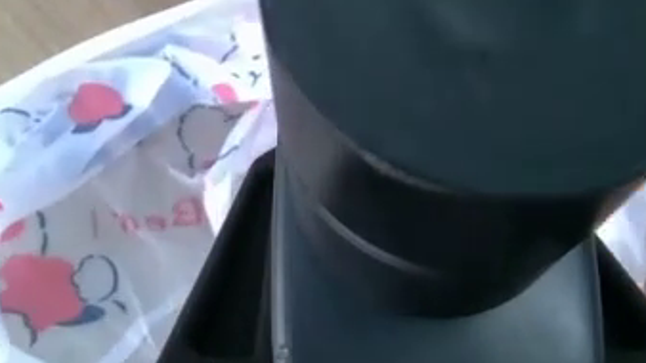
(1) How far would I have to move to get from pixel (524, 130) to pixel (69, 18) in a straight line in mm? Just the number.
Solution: 365
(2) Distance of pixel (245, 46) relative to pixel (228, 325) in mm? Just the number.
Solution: 201
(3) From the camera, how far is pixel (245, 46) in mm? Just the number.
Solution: 270
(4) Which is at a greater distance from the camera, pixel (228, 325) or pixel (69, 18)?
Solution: pixel (69, 18)
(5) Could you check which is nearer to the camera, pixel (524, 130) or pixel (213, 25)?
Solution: pixel (524, 130)
